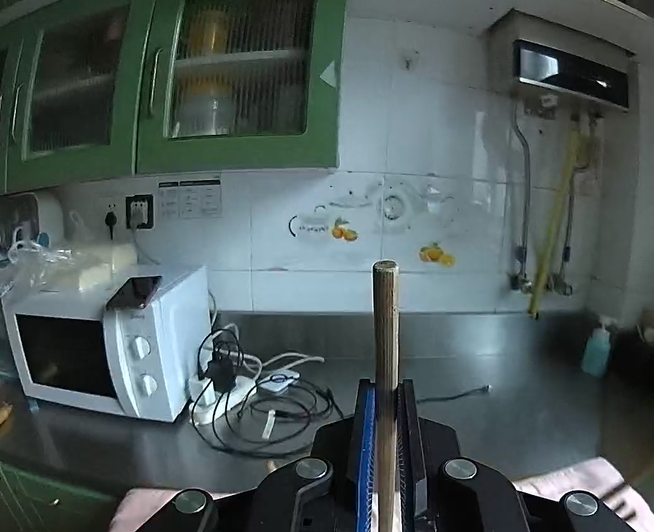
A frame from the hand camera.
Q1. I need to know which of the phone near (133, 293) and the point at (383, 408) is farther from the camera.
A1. The phone near (133, 293).

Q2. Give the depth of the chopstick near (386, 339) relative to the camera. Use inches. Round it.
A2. Approximately 5 in.

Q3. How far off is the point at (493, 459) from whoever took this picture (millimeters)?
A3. Approximately 582 mm.

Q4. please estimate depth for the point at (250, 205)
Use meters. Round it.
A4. Approximately 0.97 m.

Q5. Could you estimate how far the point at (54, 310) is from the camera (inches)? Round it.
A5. Approximately 25 in.

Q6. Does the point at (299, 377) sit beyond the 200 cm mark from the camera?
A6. No.

